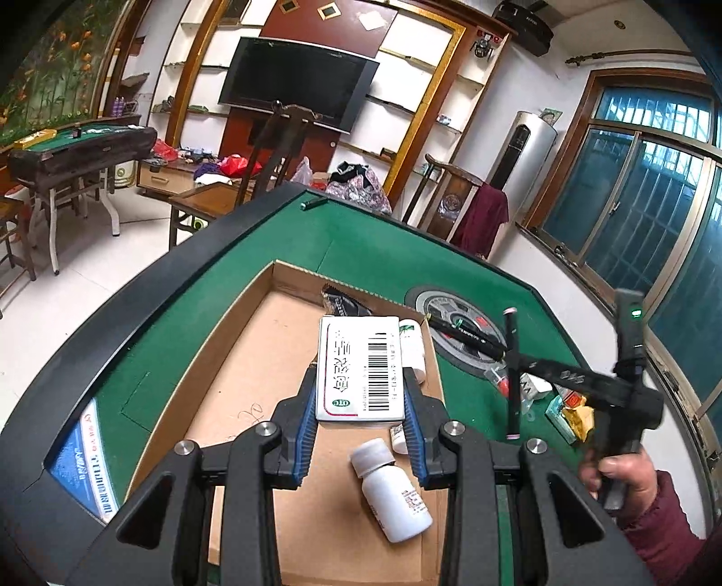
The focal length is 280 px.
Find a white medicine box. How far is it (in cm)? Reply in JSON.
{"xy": [358, 367], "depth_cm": 10.2}
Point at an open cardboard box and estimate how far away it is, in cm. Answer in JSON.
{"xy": [235, 343], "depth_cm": 24.0}
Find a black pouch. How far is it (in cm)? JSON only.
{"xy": [344, 304], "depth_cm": 29.5}
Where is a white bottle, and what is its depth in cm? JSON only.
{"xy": [390, 496], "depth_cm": 15.0}
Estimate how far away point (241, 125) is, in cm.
191.5
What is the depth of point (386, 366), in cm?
10.3
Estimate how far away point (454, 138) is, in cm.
187.8
